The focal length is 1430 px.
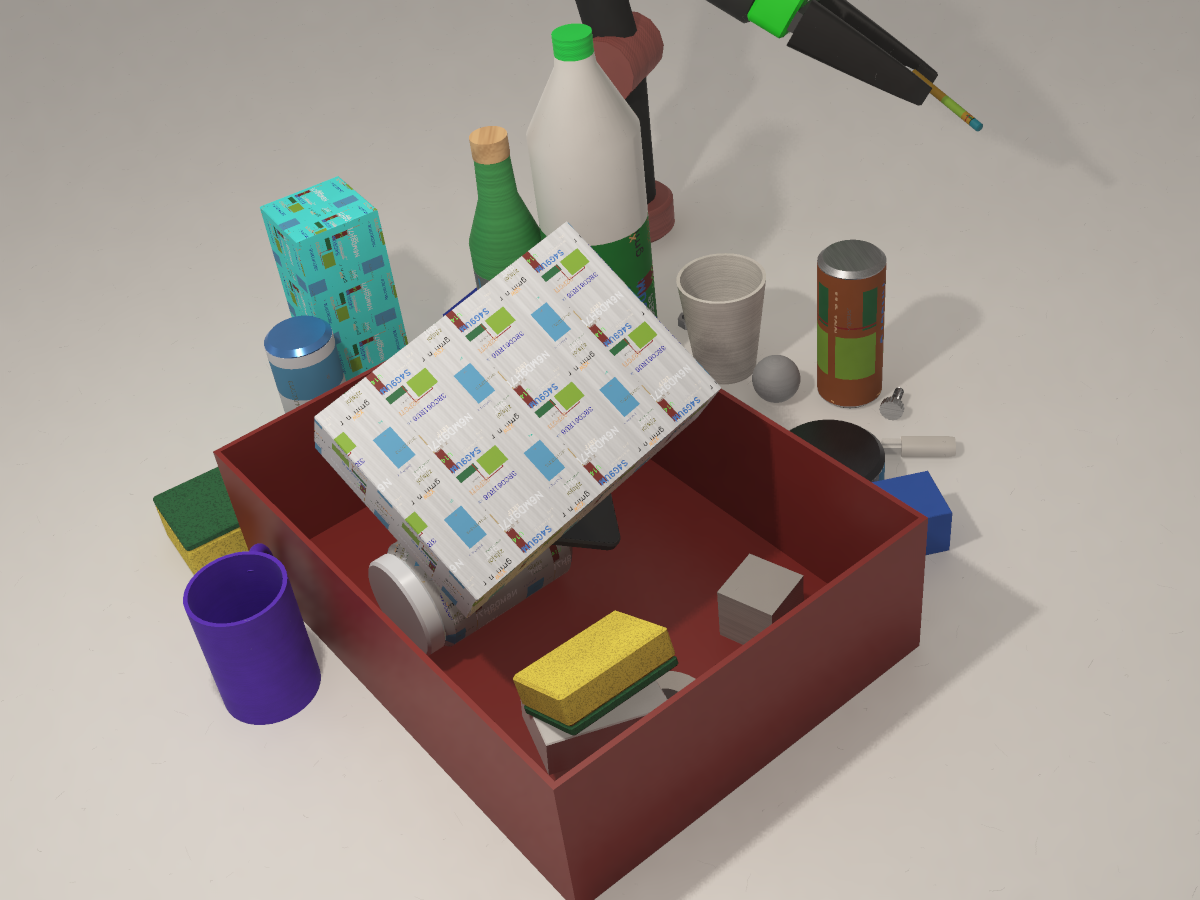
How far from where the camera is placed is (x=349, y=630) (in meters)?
0.954

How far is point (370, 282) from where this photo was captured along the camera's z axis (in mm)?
1148

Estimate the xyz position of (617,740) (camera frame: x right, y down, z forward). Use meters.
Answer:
(0.010, 0.160, 0.788)

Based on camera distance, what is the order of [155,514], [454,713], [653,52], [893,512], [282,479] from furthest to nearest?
[653,52] > [155,514] > [282,479] > [893,512] > [454,713]

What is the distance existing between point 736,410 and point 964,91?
0.734m

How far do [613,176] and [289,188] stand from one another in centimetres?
59.1

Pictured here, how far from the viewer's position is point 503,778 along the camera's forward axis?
833 millimetres

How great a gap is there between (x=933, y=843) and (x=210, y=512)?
582mm

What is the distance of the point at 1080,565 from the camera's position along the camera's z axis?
1016 mm

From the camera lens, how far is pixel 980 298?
1272 mm

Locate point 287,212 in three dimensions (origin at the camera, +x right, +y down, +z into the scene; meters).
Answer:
(-0.247, -0.187, 1.127)

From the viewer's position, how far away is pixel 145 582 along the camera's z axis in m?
1.099

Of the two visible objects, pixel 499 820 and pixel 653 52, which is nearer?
pixel 499 820

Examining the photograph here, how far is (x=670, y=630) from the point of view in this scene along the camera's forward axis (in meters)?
1.003

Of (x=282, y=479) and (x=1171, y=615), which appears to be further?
(x=282, y=479)

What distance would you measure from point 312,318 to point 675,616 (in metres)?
0.368

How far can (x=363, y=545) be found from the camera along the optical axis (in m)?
1.102
